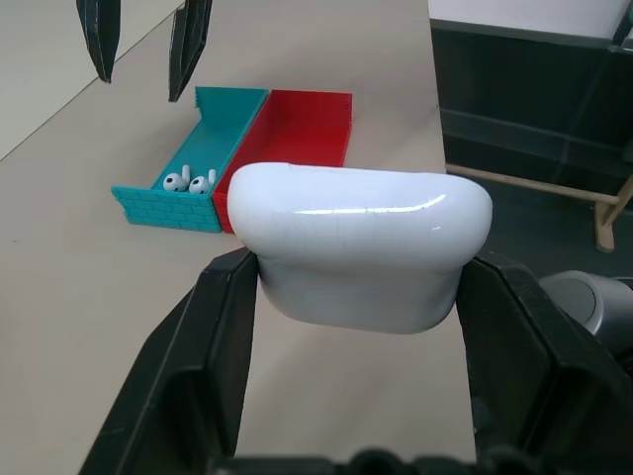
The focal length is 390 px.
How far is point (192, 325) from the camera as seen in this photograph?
67mm

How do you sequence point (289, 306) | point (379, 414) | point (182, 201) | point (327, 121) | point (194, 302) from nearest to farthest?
point (194, 302) → point (289, 306) → point (379, 414) → point (182, 201) → point (327, 121)

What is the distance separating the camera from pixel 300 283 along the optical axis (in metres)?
0.10

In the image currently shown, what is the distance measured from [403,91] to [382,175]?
346mm

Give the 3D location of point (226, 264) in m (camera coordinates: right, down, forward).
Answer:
(-0.020, 0.006, 0.089)

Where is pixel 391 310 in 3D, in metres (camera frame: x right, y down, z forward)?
(0.018, 0.017, 0.094)

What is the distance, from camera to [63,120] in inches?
15.04

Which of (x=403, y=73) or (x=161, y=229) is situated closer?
(x=161, y=229)

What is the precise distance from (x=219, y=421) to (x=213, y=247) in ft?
0.65

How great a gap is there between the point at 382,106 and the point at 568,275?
23.7 centimetres

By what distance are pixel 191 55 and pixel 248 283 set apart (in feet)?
0.60

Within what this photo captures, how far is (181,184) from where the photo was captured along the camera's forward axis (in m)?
0.29

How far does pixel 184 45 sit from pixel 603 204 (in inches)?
51.03

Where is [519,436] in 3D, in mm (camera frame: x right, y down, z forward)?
(36, 35, 67)

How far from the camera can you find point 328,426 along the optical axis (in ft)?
0.57

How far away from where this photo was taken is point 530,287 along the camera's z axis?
0.07 m

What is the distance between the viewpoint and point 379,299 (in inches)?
3.67

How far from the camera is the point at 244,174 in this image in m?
0.09

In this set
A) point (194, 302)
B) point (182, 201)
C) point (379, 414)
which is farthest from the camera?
point (182, 201)

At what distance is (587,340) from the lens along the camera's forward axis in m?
0.06

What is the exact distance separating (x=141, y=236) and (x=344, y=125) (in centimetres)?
19.1

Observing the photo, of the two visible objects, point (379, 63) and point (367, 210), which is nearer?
point (367, 210)

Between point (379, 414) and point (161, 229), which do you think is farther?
point (161, 229)
